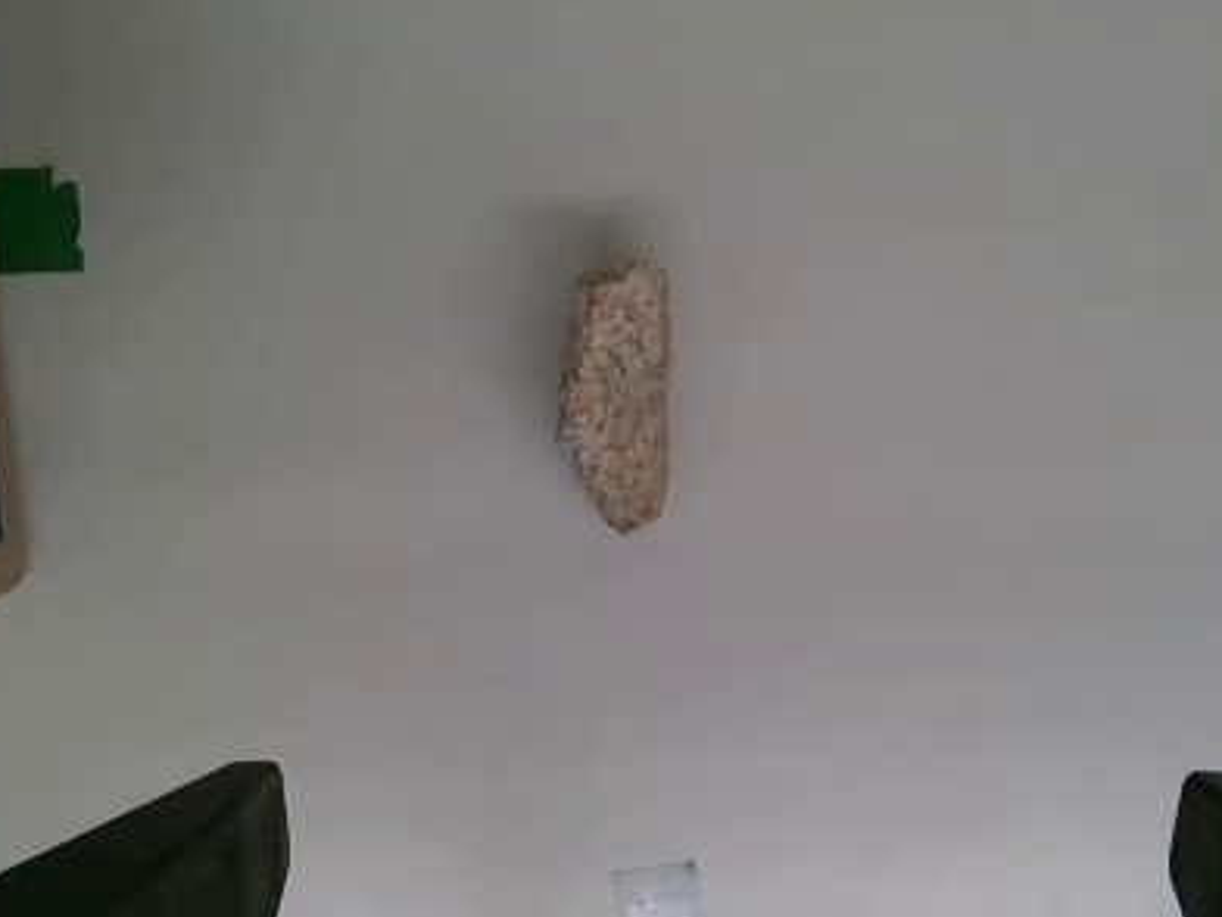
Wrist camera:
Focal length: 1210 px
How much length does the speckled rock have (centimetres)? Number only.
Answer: 6.5
